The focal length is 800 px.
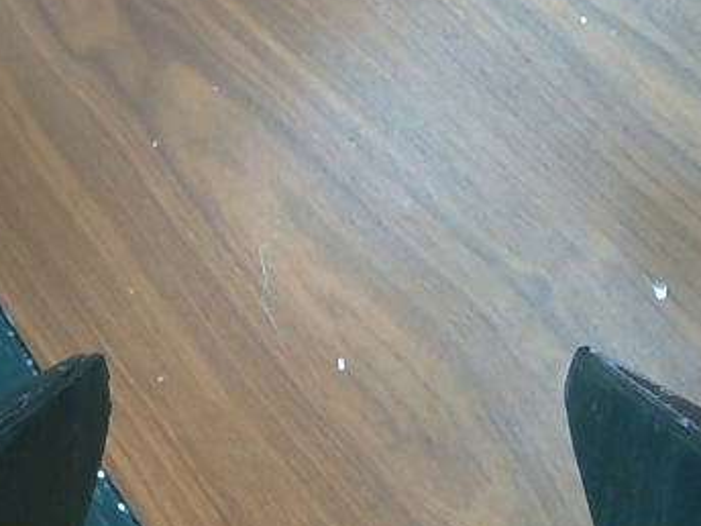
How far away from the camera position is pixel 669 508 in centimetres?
10.3

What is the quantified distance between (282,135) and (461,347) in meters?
0.127

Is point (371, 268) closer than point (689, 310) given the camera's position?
No

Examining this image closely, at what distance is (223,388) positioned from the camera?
0.397 m

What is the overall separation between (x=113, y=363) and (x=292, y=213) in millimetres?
143

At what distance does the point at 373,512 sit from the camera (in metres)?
0.357

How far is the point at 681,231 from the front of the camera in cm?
28.8

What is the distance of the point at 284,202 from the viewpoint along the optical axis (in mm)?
372

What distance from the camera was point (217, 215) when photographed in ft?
1.288

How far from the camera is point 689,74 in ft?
0.932

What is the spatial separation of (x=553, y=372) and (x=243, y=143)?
17.7 centimetres

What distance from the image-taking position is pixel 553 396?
31.4cm

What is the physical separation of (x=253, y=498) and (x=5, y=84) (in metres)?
0.279

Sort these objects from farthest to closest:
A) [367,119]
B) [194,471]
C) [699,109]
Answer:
1. [194,471]
2. [367,119]
3. [699,109]

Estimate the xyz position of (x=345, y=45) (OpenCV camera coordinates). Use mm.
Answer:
(-2, -95, 352)

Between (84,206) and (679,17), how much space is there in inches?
12.18

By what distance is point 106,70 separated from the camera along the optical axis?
42.4 centimetres

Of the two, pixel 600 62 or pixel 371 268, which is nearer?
pixel 600 62

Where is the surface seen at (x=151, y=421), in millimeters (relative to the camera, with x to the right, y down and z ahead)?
(-105, 84, 422)

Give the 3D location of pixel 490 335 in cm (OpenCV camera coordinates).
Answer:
(5.7, 2.9, 32.6)

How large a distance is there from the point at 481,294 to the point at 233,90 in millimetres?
156

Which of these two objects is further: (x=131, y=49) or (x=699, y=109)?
(x=131, y=49)

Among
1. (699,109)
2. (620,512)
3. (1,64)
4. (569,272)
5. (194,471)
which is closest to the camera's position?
(620,512)
